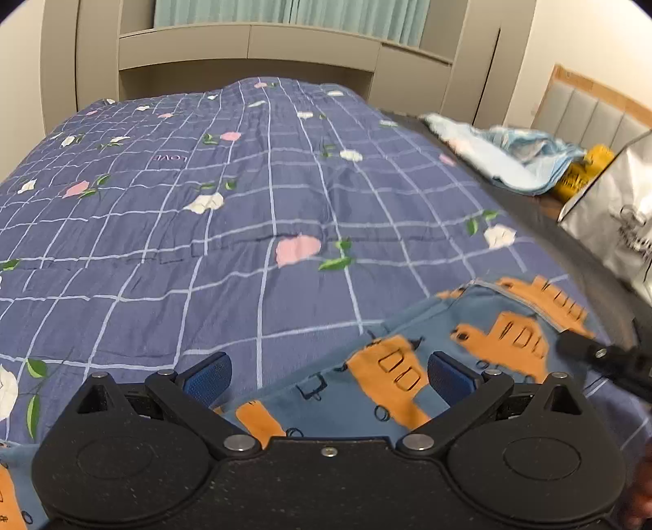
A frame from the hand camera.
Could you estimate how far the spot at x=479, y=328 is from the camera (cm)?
20.0 centimetres
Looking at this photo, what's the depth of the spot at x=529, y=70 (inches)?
50.6 inches
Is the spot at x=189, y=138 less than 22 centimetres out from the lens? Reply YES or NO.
NO
